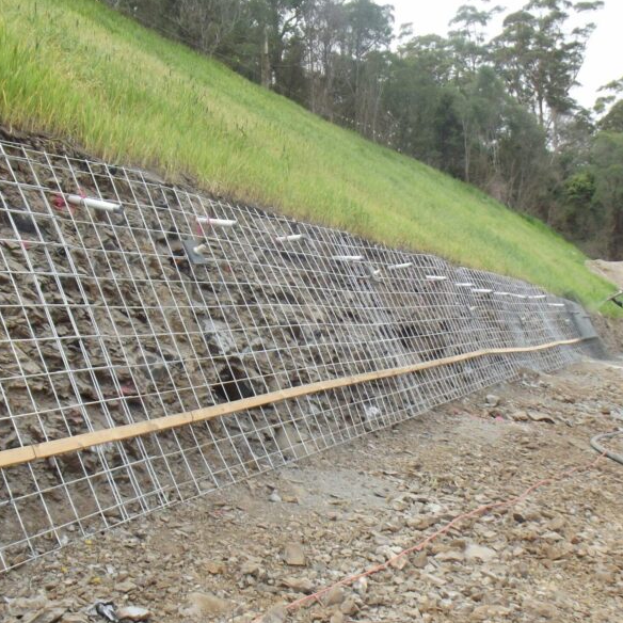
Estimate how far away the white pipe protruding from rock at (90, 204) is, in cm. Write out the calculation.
Edges: (65, 197), (121, 209)
True size ~ 30.1 cm
Size in the image = sqrt((121 - 65)**2 + (209 - 197)**2) = 57 px
Focal length ~ 630 px
Distance = focal length * true size / size in the image = 630 * 30.1 / 57 = 332.7 cm
